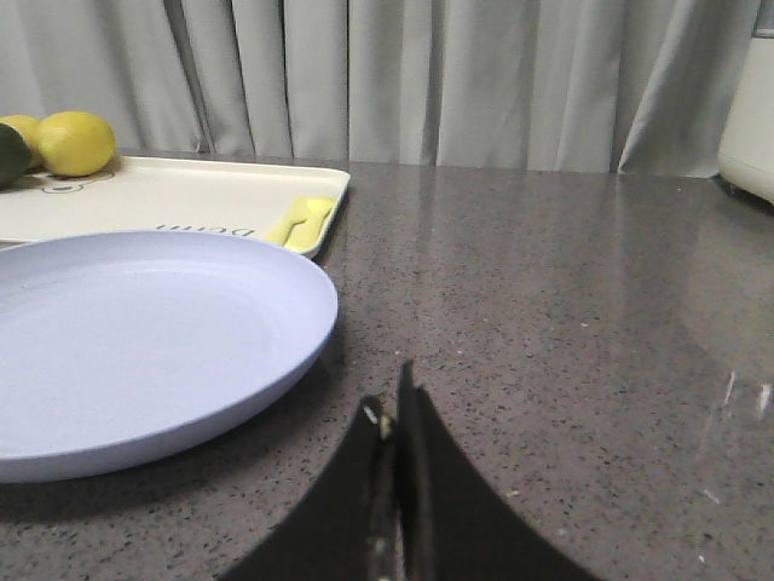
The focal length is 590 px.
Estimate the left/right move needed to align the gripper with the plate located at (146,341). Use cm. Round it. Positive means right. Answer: -13
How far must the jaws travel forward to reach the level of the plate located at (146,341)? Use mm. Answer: 188
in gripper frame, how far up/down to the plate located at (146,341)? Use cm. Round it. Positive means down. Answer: 7
